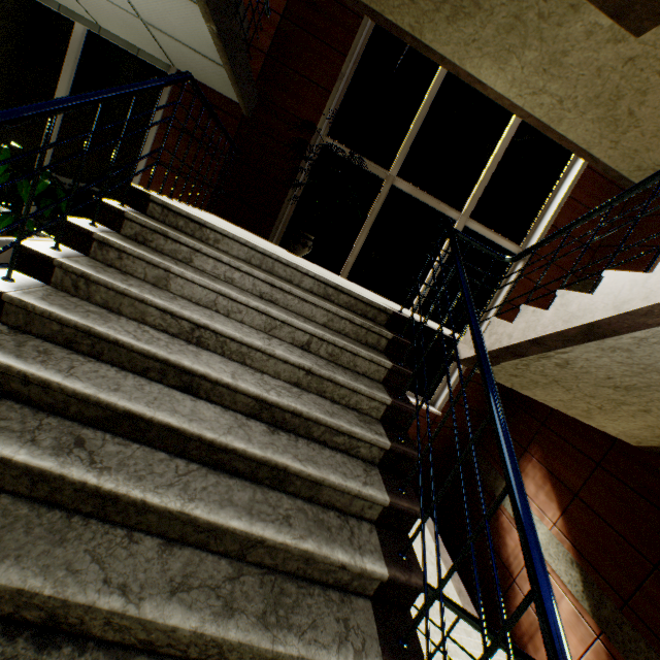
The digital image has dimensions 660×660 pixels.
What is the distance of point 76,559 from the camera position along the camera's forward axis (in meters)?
1.22

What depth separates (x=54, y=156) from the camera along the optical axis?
4742 mm

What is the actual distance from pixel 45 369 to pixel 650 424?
15.5 ft

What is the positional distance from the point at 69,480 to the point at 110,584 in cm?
42

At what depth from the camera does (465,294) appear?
2.18 metres

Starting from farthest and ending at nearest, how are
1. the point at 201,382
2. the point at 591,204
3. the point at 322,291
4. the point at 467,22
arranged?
the point at 591,204 → the point at 467,22 → the point at 322,291 → the point at 201,382

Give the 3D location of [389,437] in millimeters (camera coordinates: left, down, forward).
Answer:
(-387, 704, 2156)

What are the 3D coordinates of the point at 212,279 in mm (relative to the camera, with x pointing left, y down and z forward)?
(866, -370, 2441)

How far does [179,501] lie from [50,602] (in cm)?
46

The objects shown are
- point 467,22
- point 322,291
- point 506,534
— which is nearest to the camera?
point 322,291

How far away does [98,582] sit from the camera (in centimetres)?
118

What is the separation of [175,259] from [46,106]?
111 cm

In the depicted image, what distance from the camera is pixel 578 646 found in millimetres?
3652

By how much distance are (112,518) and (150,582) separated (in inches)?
12.4

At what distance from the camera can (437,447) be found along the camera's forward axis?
20.7 ft

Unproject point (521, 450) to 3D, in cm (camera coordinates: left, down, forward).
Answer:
(-310, 195, 534)

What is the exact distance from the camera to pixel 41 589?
1094 millimetres

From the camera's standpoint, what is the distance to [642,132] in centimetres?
418

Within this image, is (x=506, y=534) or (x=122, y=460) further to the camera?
(x=506, y=534)

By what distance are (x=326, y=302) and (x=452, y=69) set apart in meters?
4.33

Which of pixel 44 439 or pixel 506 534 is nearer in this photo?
pixel 44 439

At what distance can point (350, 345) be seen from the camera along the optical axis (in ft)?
8.20

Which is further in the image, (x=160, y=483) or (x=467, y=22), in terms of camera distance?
(x=467, y=22)
